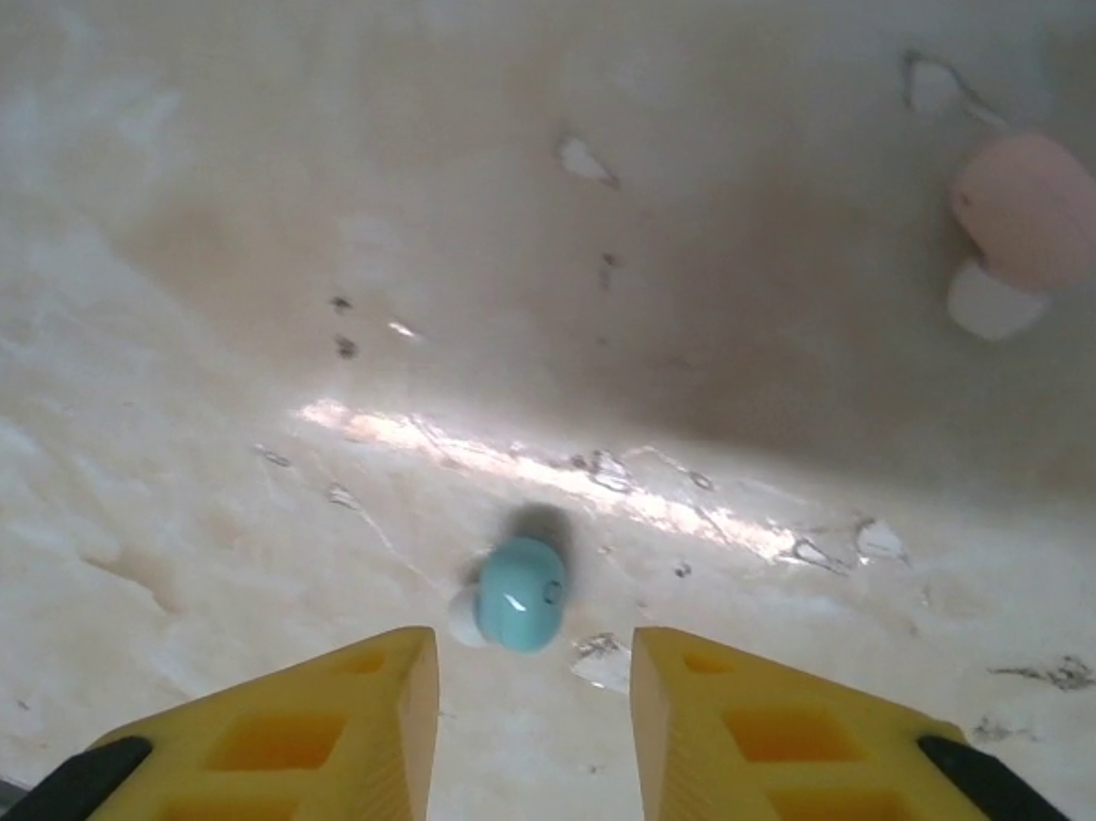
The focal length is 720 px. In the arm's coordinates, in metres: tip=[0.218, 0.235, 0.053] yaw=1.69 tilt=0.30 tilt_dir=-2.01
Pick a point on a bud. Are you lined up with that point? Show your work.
Bud: at (522, 598)
Spot straight below the gripper: (594, 512)
Error right in the image: about -0.010 m
Error up in the image: about -0.011 m
Image right, in the arm's axes = (cos(yaw), sin(yaw)) = (cos(1.69), sin(1.69)) = (-0.119, 0.993)
Image up, in the arm's axes = (-sin(yaw), cos(yaw)) = (-0.993, -0.119)
Move = error right * image right + error up * image up = -0.010 * (-0.119, 0.993) + (-0.011) * (-0.993, -0.119) = (0.012, -0.009) m
New position = tip + move = (0.218, 0.235) + (0.012, -0.009) = (0.230, 0.226) m
Distance to move = sqrt(0.012^2 + (-0.009)^2) = 0.015 m
Lined up (within 0.02 m)? 0.015 < 0.02, so yes
